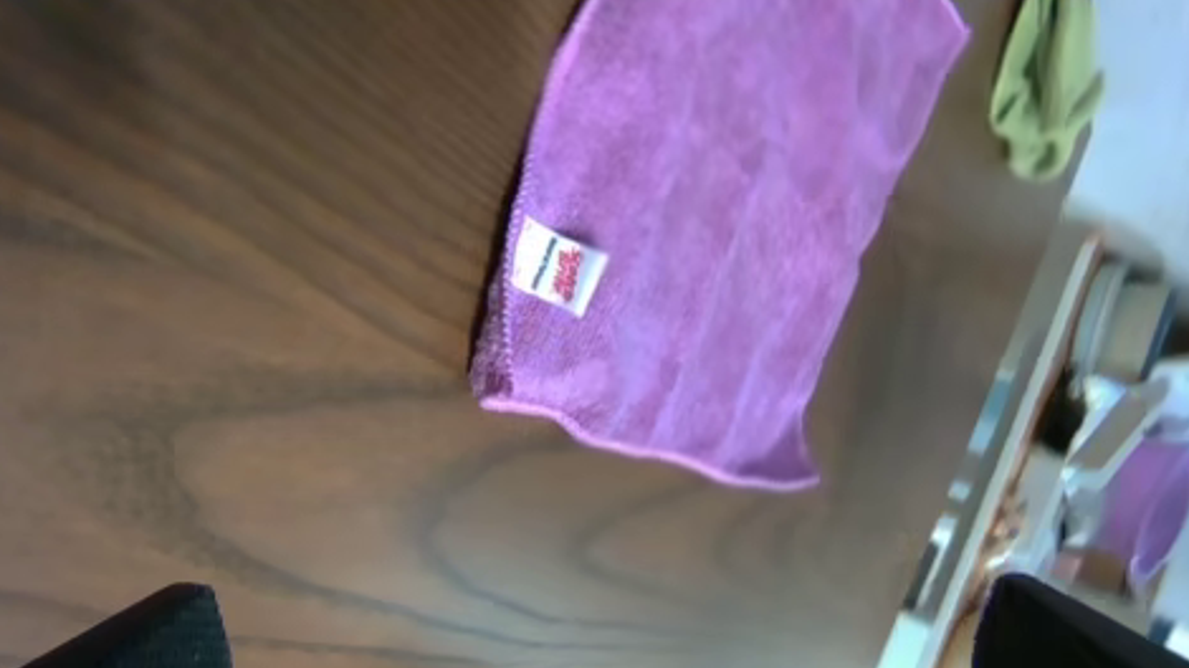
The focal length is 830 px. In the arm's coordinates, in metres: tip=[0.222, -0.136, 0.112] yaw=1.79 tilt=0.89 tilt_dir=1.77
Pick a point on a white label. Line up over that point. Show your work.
White label: pixel (560, 266)
Going straight down, the gripper lands at: (102, 313)
Gap right in the image: about 0.127 m
Gap up in the image: about -0.027 m (measured in the arm's xy plane; from this camera angle, the point appears above the landing spot)
Image right, in the arm's axes = (cos(yaw), sin(yaw)) = (cos(1.79), sin(1.79)) = (-0.217, 0.976)
Image up, in the arm's axes = (-sin(yaw), cos(yaw)) = (-0.976, -0.217)
Move = gap right * image right + gap up * image up = 0.127 * (-0.217, 0.976) + (-0.027) * (-0.976, -0.217) = (-0.001, 0.130) m
Target = tip + move = (0.222, -0.136) + (-0.001, 0.130) = (0.221, -0.006) m
Length of the move = sqrt((-0.001)^2 + 0.130^2) = 0.130 m
Already lined up (within 0.02 m)? 0.130 >= 0.02, so no
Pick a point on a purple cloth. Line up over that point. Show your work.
Purple cloth: pixel (762, 46)
Going straight down, the gripper lands at: (102, 313)
Gap right in the image: about 0.252 m
Gap up in the image: about 0.026 m
Image right, in the arm's axes = (cos(yaw), sin(yaw)) = (cos(1.79), sin(1.79)) = (-0.217, 0.976)
Image up, in the arm's axes = (-sin(yaw), cos(yaw)) = (-0.976, -0.217)
Move = gap right * image right + gap up * image up = 0.252 * (-0.217, 0.976) + 0.026 * (-0.976, -0.217) = (-0.080, 0.240) m
Target = tip + move = (0.222, -0.136) + (-0.080, 0.240) = (0.142, 0.104) m
Length of the move = sqrt((-0.080)^2 + 0.240^2) = 0.253 m
Already lined up (within 0.02 m)? 0.253 >= 0.02, so no
